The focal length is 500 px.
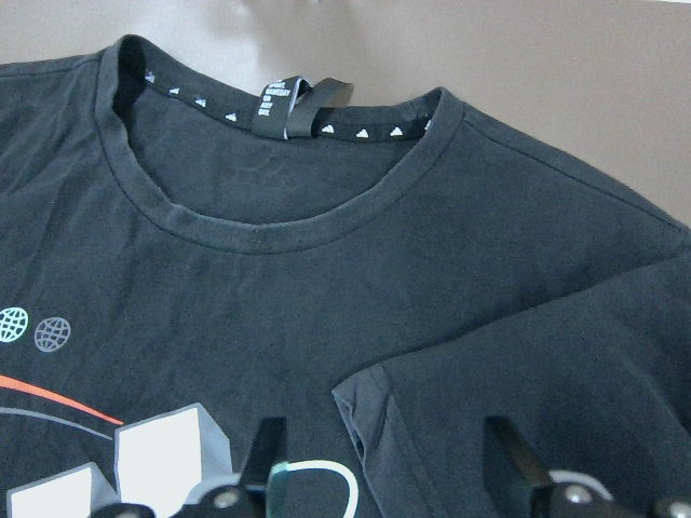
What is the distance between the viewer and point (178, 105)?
0.296 metres

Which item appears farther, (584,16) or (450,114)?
(584,16)

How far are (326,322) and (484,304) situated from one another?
7.4 centimetres

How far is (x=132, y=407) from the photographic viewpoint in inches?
8.76

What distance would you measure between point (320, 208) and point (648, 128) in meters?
0.188

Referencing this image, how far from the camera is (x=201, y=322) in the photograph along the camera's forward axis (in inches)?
9.36

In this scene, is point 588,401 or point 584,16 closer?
point 588,401

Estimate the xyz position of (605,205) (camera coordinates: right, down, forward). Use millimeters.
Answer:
(131, -26, 253)

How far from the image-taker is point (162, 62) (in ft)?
1.007

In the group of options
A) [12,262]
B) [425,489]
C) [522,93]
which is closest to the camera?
[425,489]

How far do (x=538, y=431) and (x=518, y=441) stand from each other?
0.291ft

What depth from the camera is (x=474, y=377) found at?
0.213 metres

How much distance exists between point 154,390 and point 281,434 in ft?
0.380

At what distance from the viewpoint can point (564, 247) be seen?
24.4cm

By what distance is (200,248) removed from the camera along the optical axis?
0.833 ft

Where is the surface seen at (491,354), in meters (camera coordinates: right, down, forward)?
(0.063, 0.042, 0.217)

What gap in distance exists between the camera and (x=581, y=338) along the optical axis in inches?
8.42

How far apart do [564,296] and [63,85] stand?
0.309 meters

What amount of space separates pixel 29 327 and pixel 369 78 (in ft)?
0.750

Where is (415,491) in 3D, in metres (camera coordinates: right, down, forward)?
(0.027, 0.092, 0.195)

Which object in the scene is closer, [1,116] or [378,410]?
[378,410]

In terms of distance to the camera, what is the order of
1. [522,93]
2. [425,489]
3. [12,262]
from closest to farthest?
1. [425,489]
2. [12,262]
3. [522,93]

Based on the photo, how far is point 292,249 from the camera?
0.824ft
